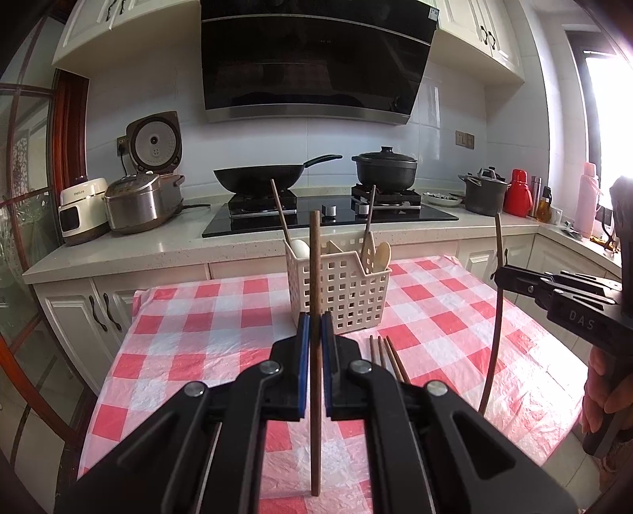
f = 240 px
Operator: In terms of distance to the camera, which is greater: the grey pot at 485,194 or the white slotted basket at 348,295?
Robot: grey pot
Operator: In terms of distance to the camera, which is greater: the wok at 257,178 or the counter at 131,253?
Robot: wok
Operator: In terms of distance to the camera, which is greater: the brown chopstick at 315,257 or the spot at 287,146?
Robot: spot at 287,146
